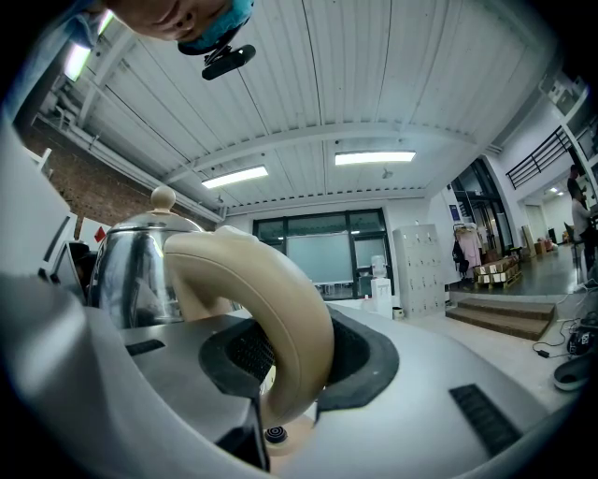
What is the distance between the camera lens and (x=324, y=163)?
7.688 ft

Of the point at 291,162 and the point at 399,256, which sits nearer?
the point at 291,162

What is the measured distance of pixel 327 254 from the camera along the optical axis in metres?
3.43

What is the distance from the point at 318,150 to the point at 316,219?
1950 mm

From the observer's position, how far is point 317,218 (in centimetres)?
375.5

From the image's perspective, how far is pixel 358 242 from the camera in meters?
3.37

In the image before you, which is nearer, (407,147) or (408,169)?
(407,147)

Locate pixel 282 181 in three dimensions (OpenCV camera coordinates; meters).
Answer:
(-0.375, -1.116, 2.813)

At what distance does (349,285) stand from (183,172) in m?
4.11

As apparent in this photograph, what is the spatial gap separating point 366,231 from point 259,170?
2850 mm

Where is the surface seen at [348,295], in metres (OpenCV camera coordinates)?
(1.134, 1.420, 3.077)

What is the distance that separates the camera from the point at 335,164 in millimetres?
1837

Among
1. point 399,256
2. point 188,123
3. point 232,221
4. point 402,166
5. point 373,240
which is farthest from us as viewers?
point 232,221

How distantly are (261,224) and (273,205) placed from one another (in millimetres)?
792

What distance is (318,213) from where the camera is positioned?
3.78 metres

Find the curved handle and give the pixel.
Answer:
(281, 319)

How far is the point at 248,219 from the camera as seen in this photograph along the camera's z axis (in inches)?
147.05

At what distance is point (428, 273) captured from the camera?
2182 millimetres
